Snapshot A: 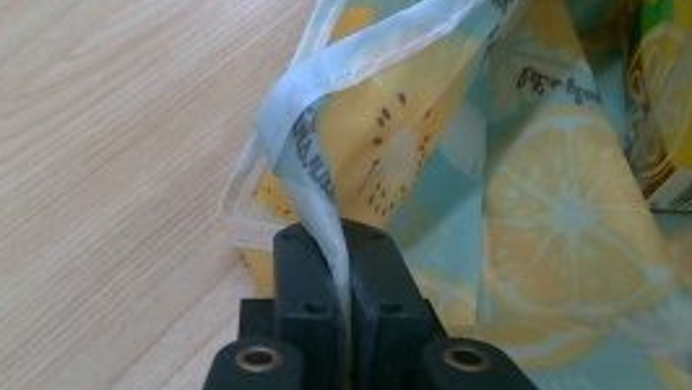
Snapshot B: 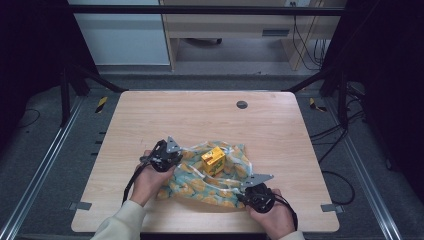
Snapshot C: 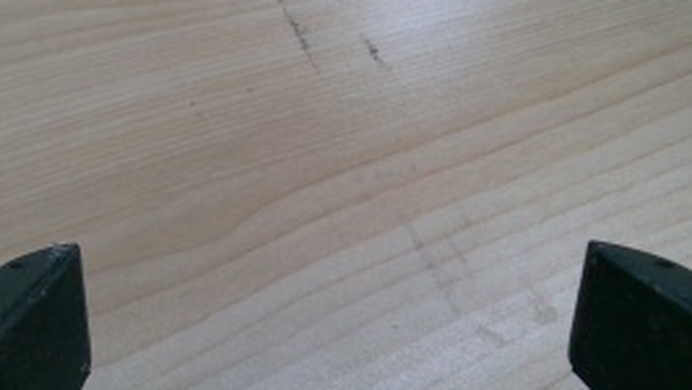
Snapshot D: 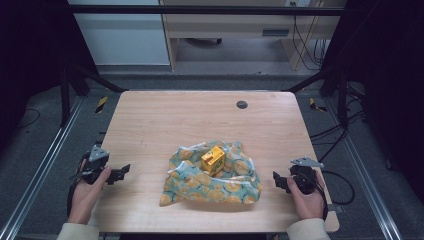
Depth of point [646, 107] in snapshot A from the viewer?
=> About 15.4cm.
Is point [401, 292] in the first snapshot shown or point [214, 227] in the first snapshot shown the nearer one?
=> Point [401, 292] in the first snapshot shown, by the look of it.
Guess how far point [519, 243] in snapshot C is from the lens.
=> The camera is 16.1cm from point [519, 243] in snapshot C.
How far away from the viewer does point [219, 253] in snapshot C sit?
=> Its depth is about 15.0cm.
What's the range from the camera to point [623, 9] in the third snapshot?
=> Point [623, 9] in the third snapshot sits about 22.2cm away.
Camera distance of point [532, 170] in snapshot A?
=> Around 15.7cm.
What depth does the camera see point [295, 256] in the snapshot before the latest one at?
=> I'd say 15.2cm.
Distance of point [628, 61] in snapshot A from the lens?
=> Around 16.5cm.
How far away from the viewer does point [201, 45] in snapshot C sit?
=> I'd say 19.6cm.
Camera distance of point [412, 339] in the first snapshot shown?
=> About 7.7cm.
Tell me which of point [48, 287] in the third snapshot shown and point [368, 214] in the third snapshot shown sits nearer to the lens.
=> It's point [48, 287] in the third snapshot shown.
